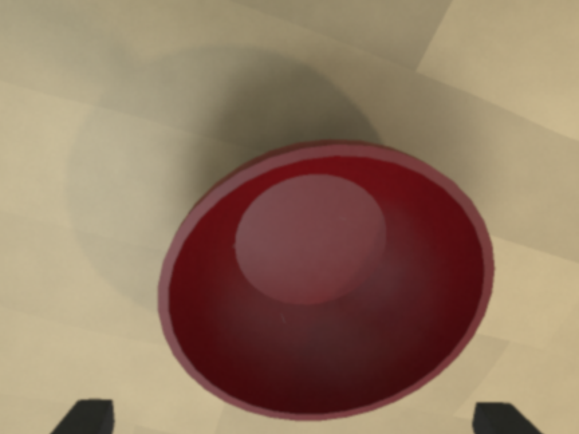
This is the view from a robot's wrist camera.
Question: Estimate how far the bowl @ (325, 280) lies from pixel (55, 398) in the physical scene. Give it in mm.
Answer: ~116 millimeters.

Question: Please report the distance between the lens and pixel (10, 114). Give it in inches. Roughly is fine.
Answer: ~7 inches.

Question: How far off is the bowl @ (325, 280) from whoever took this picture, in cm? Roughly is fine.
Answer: ~21 centimeters.

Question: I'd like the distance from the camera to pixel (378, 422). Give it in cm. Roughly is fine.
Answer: ~26 centimeters.

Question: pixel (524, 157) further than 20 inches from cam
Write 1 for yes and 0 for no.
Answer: 0

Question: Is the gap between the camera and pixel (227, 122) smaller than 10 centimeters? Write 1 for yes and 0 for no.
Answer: 0

